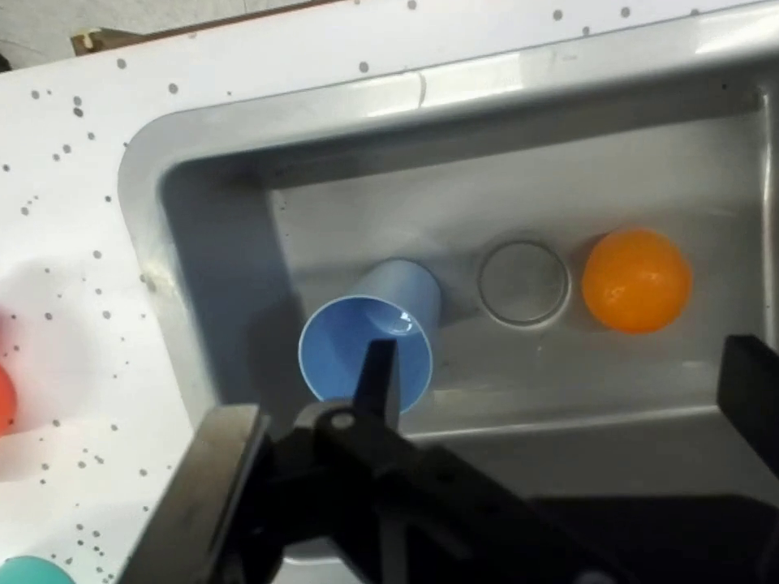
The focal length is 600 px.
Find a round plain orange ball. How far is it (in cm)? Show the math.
Pixel: (636, 281)
Endpoints: (584, 267), (691, 296)
Span in pixels = √((691 − 584)² + (296 − 267)²) = 111 px
True span ≈ 4.0 cm
Distance from the camera = focal length × true span ÷ span in pixels = 600 × 4.0 ÷ 111 = 21.6 cm
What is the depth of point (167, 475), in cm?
23.4
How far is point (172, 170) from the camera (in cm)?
19.5
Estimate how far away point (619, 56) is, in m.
0.162
